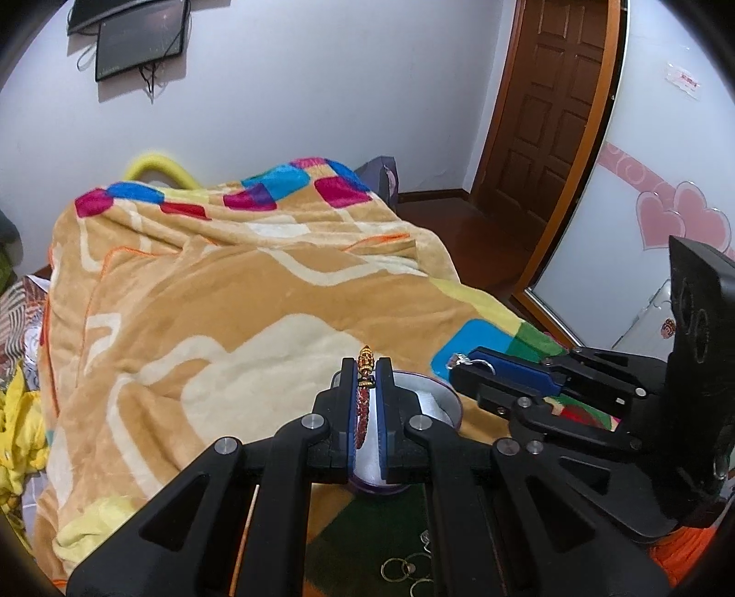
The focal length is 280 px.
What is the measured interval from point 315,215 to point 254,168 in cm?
85.5

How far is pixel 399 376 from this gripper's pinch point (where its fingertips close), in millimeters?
89

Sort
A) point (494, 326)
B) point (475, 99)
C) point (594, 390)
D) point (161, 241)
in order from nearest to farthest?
1. point (594, 390)
2. point (494, 326)
3. point (161, 241)
4. point (475, 99)

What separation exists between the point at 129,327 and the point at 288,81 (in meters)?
1.24

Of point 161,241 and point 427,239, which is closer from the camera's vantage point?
point 161,241

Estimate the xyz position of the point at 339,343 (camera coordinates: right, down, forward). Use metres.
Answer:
(-0.027, 0.044, 0.261)

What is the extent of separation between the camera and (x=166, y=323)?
227mm

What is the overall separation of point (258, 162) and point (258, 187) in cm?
72.5

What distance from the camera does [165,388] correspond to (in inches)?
7.53

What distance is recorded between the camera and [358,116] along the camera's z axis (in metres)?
1.25

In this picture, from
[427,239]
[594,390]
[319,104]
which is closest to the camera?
[594,390]

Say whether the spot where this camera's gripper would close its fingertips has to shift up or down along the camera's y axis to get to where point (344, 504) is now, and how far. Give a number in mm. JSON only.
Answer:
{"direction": "down", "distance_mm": 107}

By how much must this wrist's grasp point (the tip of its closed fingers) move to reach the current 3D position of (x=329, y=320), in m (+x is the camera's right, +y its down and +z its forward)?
(-0.038, -0.010, 0.147)

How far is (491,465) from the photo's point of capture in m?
0.06

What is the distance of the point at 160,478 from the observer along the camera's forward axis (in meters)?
0.13

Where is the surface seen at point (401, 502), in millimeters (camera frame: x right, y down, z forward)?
(23, 143, 156)

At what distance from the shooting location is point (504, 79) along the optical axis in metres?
1.32

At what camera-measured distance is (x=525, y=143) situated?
56.36 inches

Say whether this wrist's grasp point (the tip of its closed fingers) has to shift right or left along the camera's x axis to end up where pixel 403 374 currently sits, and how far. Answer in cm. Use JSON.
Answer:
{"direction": "right", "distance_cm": 2.7}

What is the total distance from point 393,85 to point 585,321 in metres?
1.49

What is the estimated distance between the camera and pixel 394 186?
4.424 ft

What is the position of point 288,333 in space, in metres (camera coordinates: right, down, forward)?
(-0.074, 0.034, 0.256)

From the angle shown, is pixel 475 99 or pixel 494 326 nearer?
pixel 494 326

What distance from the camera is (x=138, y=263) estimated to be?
0.33 meters

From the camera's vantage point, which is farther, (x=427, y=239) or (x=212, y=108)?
(x=212, y=108)

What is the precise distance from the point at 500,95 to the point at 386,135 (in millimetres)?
933

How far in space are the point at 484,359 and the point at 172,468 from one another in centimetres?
23.0
